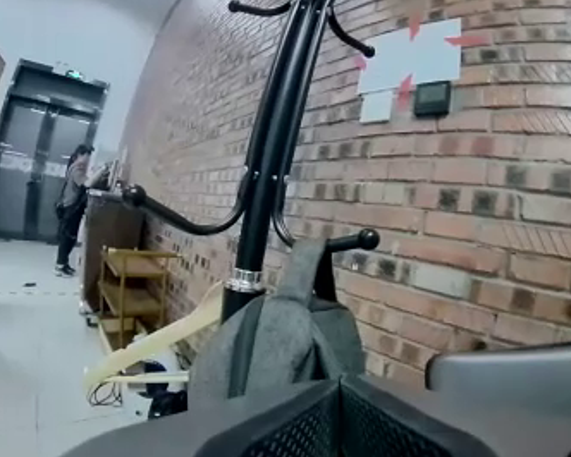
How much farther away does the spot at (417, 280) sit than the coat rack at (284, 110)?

approx. 8.6 in

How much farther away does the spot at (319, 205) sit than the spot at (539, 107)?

approx. 15.8 in

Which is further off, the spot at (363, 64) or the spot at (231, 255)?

the spot at (231, 255)

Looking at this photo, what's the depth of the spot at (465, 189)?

approx. 18.0 in

